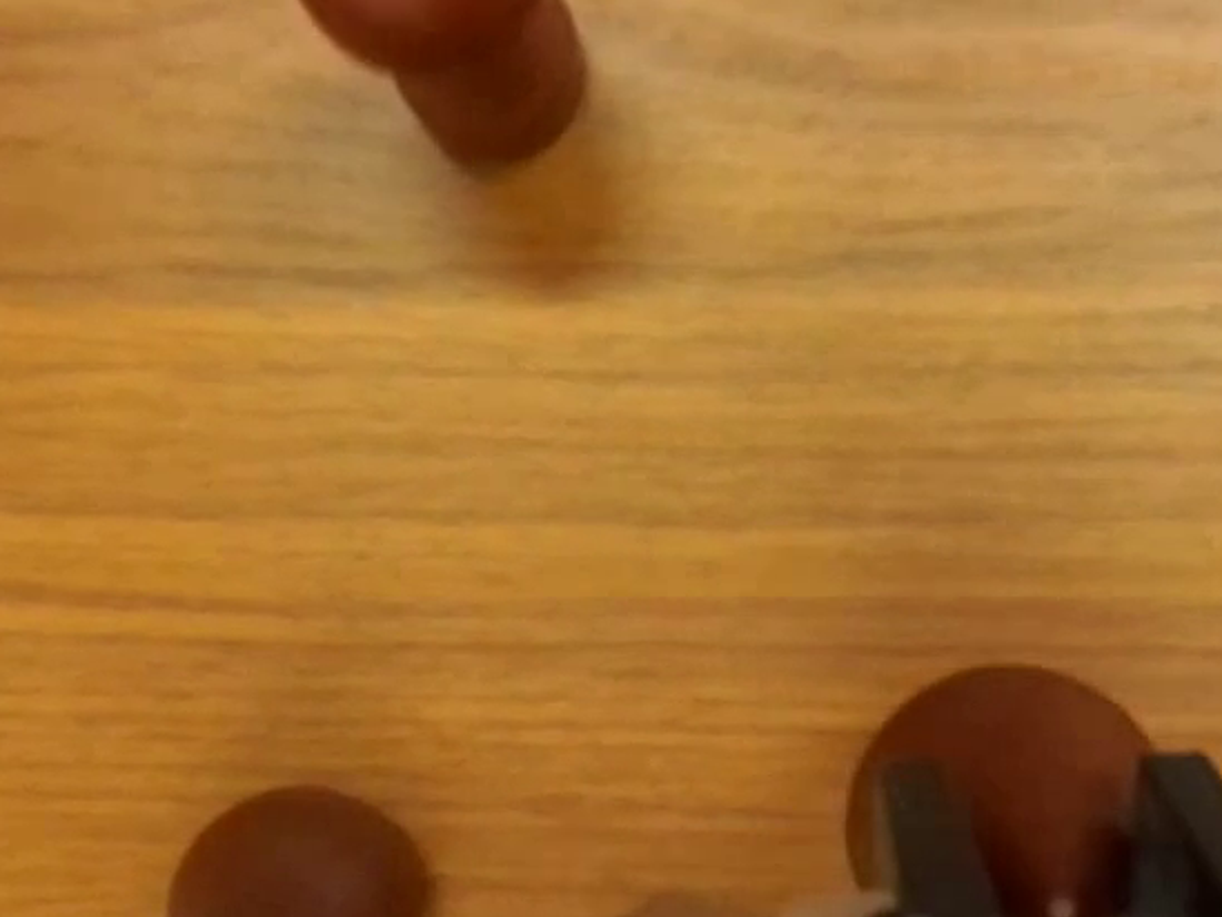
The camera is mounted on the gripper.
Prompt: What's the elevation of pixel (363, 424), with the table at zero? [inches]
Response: 0.0

